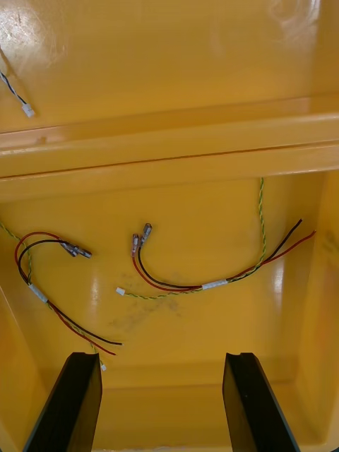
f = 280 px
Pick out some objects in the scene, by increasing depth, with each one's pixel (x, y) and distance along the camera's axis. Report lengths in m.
- yellow plastic bin: [171, 115]; 0.193 m
- red black wire harness: [138, 243]; 0.244 m
- red black wire harness: [73, 250]; 0.244 m

